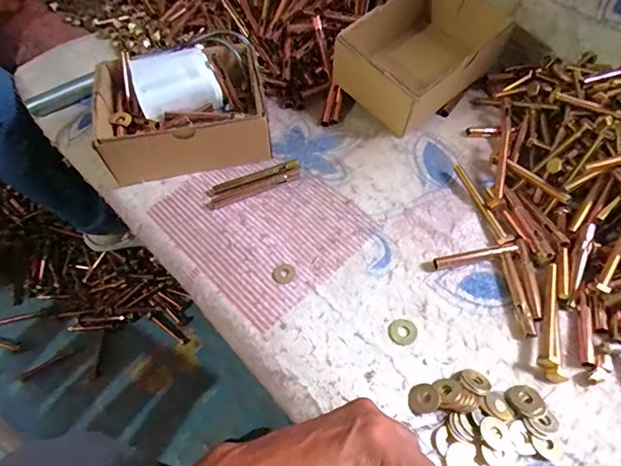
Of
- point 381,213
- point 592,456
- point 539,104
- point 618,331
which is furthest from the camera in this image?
point 539,104

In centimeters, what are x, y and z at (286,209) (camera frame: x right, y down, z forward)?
(-2.7, -2.6, 47.9)

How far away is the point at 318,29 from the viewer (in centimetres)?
58.3

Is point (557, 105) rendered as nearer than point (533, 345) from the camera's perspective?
No

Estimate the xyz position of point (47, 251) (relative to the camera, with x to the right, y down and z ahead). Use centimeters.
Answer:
(-59.7, 4.3, 98.7)

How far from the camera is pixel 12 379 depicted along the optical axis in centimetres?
87.3

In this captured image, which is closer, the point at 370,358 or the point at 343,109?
the point at 370,358

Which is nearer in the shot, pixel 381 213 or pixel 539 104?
pixel 381 213

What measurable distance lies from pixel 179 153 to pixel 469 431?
0.390 meters

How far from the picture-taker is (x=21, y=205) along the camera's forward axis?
1.023 m

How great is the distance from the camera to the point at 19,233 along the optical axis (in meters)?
0.978

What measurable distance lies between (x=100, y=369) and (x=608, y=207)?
3.047 feet

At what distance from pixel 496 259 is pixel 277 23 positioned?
0.420m

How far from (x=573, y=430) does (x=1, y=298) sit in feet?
3.574

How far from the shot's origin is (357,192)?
0.490m

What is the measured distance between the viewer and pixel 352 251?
0.452m

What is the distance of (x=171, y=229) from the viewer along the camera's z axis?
1.543ft

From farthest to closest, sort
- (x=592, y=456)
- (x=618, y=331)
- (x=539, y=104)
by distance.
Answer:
(x=539, y=104), (x=618, y=331), (x=592, y=456)

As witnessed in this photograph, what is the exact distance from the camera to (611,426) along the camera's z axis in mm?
352

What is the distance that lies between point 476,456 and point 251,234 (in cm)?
28.3

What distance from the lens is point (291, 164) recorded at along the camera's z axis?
0.509 meters

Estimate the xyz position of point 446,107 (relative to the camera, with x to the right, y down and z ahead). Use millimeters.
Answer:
(176, -163, 562)

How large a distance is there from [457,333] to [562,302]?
0.106 m
